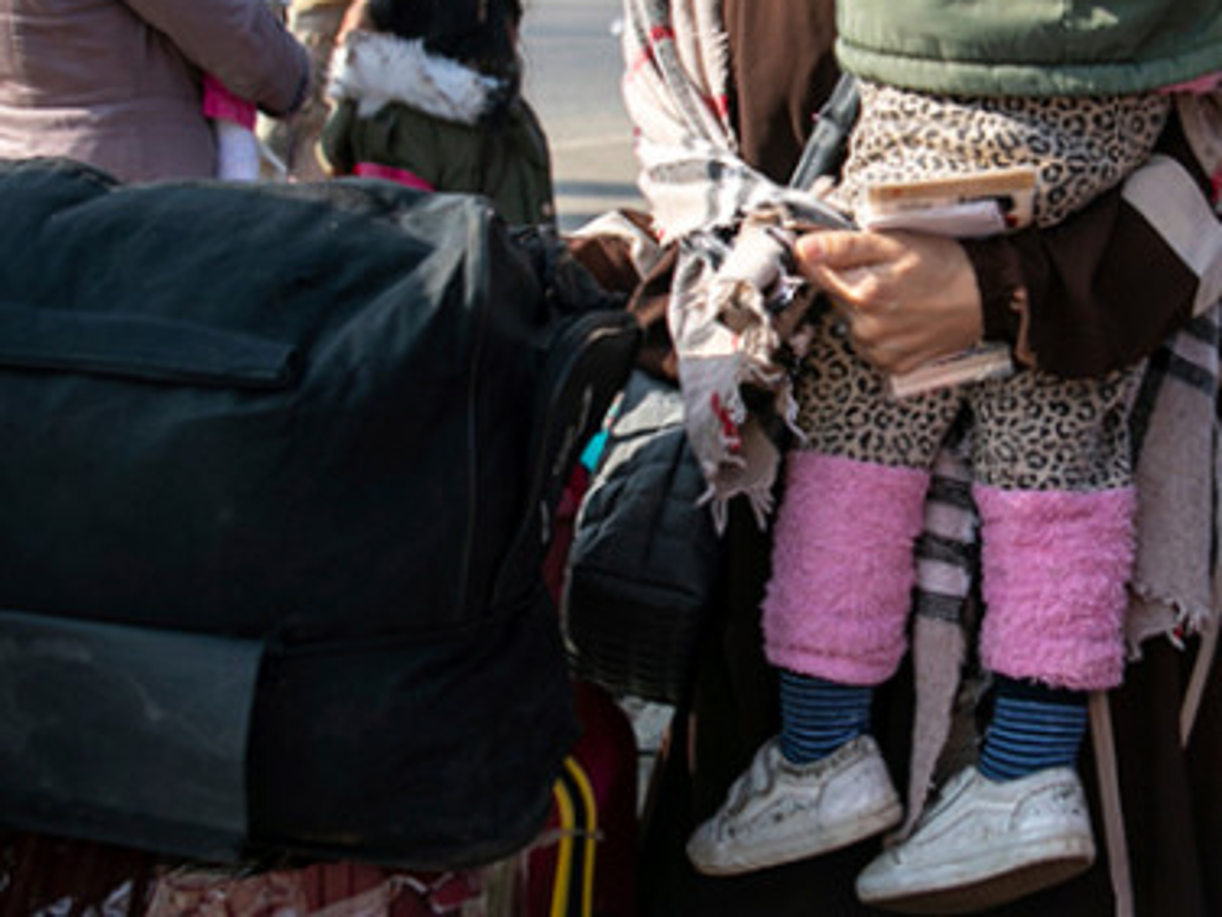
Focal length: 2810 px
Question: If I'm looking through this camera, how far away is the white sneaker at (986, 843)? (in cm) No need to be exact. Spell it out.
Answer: One hundred sixty-four centimetres

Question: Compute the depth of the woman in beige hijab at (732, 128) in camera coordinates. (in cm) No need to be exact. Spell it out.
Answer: One hundred seventy-one centimetres

